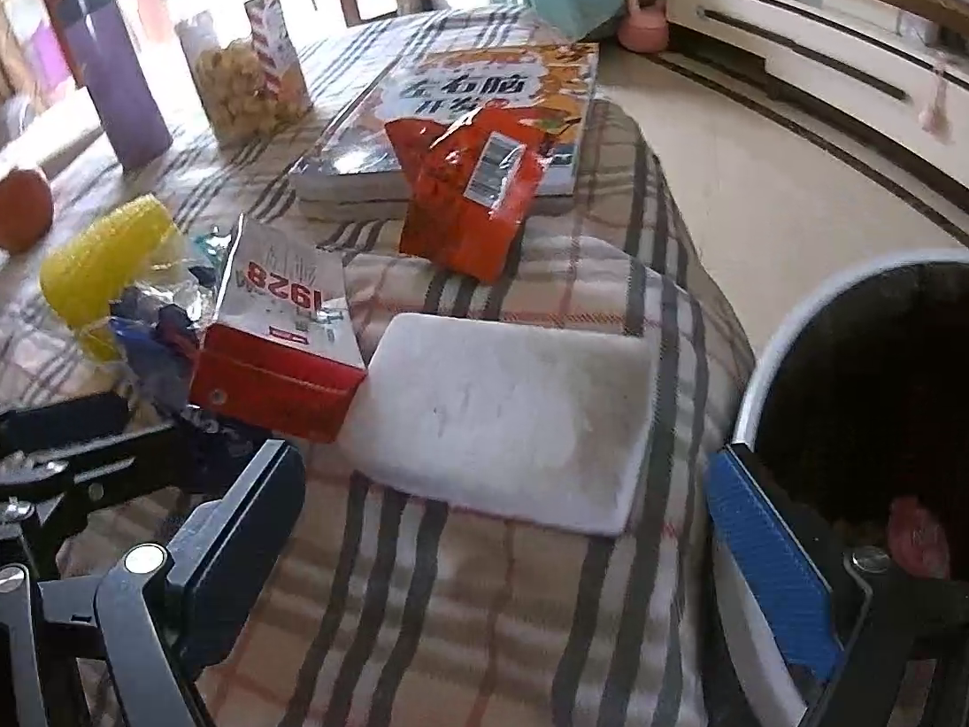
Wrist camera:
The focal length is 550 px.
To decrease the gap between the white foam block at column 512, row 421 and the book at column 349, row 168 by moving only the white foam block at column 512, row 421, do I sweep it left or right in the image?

Left

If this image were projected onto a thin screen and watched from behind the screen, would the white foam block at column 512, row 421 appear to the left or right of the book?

Left

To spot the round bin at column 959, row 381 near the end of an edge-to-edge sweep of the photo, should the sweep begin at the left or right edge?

Left

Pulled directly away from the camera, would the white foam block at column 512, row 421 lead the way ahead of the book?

No

